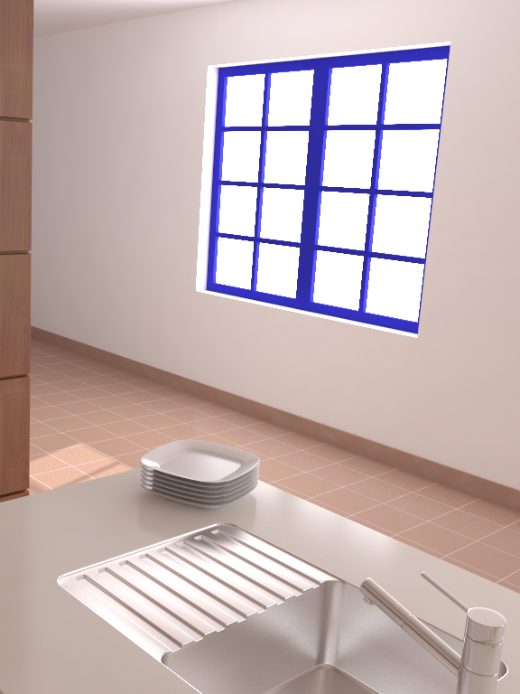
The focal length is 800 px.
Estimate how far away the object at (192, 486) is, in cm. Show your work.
Edges: (140, 483), (256, 485)
Real size ~ 24.9 cm
Size in pixels = sqrt((256 - 140)**2 + (485 - 483)**2) = 116 px
Distance = focal length * real size / size in pixels = 800 * 24.9 / 116 = 171.7 cm
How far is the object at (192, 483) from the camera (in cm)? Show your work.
Edges: (140, 479), (256, 478)
Real size ~ 24.9 cm
Size in pixels = sqrt((256 - 140)**2 + (479 - 478)**2) = 116 px
Distance = focal length * real size / size in pixels = 800 * 24.9 / 116 = 171.7 cm
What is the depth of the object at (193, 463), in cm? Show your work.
Edges: (148, 452), (250, 470)
Real size ~ 22.2 cm
Size in pixels = sqrt((250 - 148)**2 + (470 - 452)**2) = 104 px
Distance = focal length * real size / size in pixels = 800 * 22.2 / 104 = 170.8 cm
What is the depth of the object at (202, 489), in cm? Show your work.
Edges: (147, 488), (254, 487)
Real size ~ 22.9 cm
Size in pixels = sqrt((254 - 147)**2 + (488 - 487)**2) = 107 px
Distance = focal length * real size / size in pixels = 800 * 22.9 / 107 = 171.2 cm
